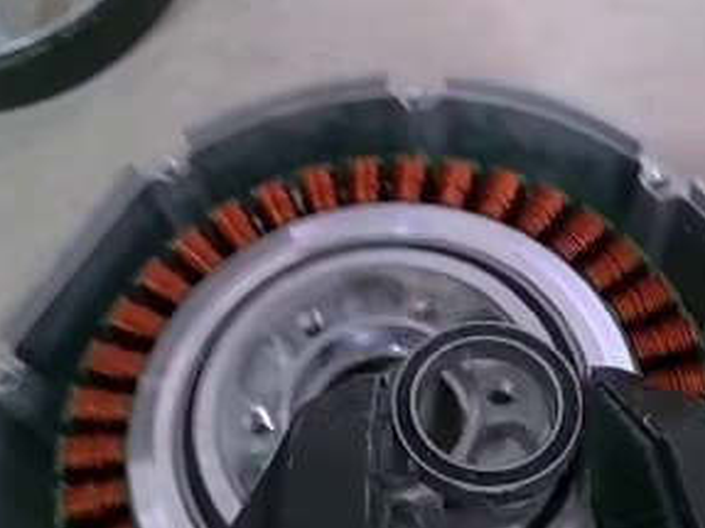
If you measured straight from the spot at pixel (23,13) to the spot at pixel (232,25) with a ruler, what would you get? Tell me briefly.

roughly 0.038 m

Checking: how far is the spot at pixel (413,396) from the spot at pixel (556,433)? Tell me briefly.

~0.015 m

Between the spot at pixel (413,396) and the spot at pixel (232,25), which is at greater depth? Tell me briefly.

Probably the spot at pixel (232,25).

